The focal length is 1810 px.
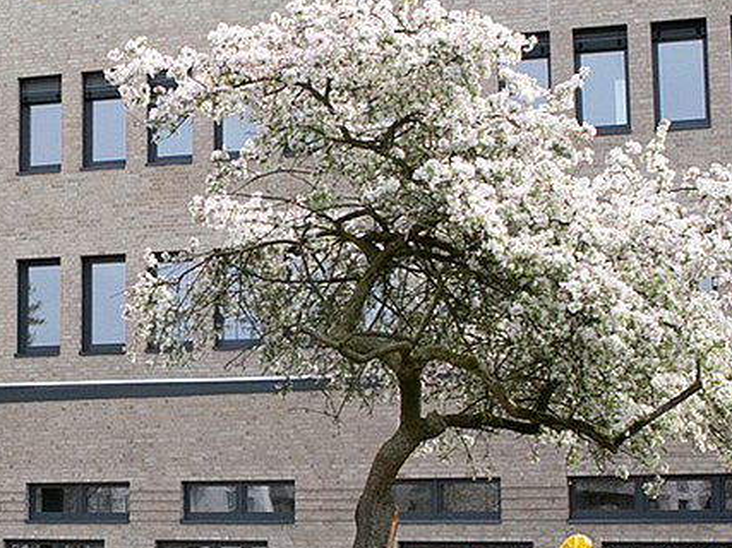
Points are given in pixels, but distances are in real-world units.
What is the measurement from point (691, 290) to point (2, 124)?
590 inches

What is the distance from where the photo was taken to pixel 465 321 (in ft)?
55.3

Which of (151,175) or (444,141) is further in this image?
(151,175)

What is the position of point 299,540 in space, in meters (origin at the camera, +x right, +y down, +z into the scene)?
(-0.97, 3.84, 26.22)

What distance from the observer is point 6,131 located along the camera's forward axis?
28491mm

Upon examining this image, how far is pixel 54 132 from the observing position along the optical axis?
28.6 meters

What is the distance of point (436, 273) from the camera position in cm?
1691

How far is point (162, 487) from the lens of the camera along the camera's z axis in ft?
88.4

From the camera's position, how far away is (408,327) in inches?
679

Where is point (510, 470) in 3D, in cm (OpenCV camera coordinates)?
(193, 272, 2573)

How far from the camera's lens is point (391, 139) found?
16238 millimetres

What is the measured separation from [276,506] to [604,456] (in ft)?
33.0

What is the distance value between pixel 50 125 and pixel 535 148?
14.3 metres

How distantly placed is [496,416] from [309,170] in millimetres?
2902

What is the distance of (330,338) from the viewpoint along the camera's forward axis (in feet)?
55.5

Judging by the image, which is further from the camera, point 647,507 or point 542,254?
point 647,507

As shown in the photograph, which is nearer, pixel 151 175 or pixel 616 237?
pixel 616 237

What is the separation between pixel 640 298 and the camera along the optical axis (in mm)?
15322

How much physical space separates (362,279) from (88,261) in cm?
1209

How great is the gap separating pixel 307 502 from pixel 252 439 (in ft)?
4.03

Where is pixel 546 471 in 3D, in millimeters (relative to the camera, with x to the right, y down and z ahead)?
(2392, 2712, 25553)
